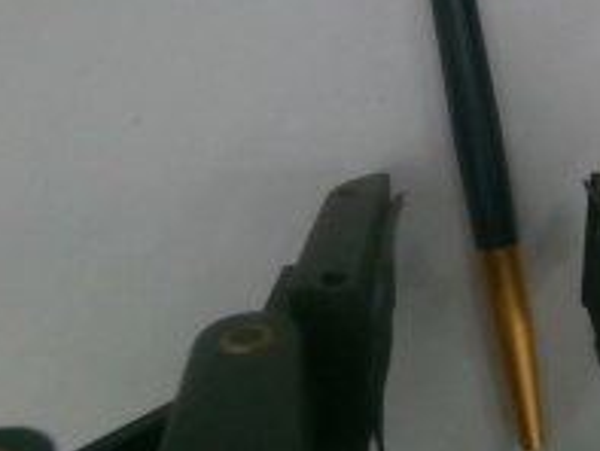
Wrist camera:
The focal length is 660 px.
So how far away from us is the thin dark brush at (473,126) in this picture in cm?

Depth: 10.9 cm.

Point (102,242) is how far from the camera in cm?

Close to 12.1 cm.

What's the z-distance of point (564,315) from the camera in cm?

Depth: 11.6 cm.

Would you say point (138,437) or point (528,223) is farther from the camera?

Point (528,223) is further away.

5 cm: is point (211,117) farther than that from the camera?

yes

